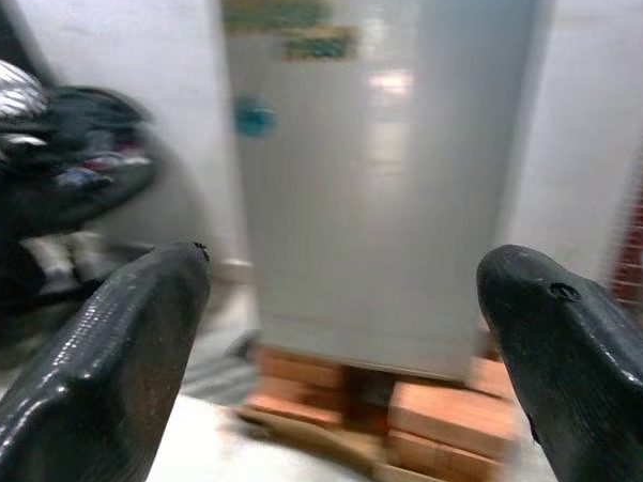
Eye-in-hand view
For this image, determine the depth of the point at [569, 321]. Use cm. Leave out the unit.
6.9
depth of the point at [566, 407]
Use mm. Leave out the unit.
70
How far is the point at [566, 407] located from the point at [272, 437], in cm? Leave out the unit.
101.6
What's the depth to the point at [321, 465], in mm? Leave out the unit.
920
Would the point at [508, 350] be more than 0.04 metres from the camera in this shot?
yes
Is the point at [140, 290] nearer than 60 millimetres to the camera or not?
no
